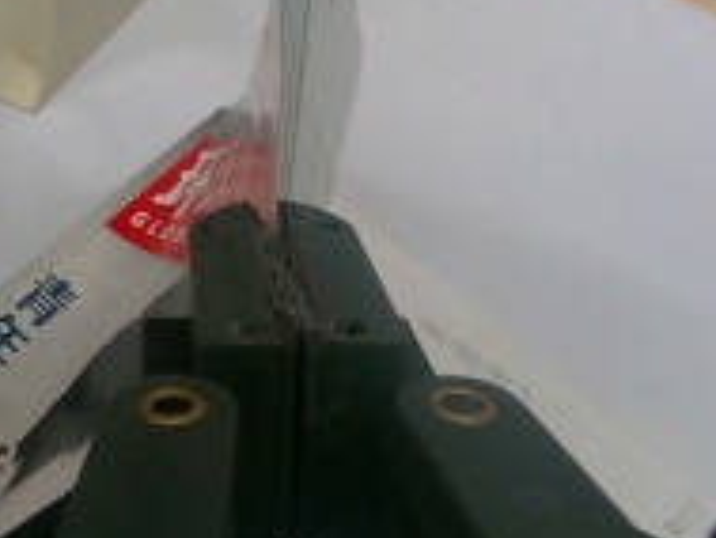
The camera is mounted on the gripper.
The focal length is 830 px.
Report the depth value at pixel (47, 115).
0.333 m
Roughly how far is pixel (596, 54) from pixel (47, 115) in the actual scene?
0.240 m
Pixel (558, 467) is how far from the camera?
0.067 m
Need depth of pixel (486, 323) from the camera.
0.294 m
